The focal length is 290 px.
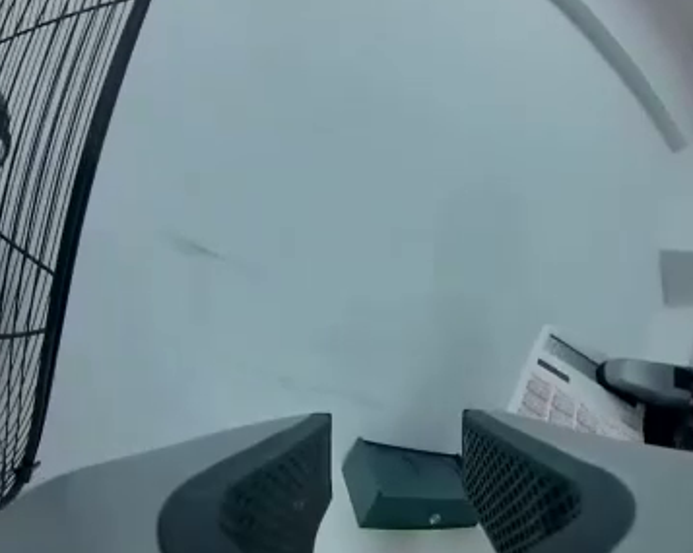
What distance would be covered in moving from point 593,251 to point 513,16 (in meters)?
0.695

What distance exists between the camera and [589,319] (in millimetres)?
636

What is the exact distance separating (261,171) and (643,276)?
117.8 cm

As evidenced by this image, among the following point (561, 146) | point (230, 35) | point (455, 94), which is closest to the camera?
point (230, 35)

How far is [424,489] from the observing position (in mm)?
417

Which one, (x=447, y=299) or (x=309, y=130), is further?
(x=447, y=299)

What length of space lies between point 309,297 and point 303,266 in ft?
0.173

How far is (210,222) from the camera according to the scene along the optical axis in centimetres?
45.9

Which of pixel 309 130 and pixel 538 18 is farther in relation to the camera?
pixel 538 18

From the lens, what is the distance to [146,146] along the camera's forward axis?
0.432m

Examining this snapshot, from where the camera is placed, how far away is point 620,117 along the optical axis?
62.9cm

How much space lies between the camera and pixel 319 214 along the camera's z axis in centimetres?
48.9

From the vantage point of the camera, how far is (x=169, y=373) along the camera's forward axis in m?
0.463

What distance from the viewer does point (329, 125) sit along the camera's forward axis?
1.576 feet

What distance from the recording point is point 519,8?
53.5 cm

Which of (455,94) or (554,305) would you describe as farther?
(554,305)

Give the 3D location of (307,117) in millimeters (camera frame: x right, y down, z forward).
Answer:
(-75, -274, 474)

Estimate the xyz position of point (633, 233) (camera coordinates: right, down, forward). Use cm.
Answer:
(91.7, -13.1, 66.4)

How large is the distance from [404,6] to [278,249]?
1.918 feet

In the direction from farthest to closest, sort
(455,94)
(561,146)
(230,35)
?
(561,146) > (455,94) > (230,35)

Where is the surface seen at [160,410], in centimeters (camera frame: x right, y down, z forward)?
(-32.9, 23.1, 46.3)

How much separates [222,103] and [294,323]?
39.1 cm

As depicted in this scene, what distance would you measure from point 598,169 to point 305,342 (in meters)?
0.895
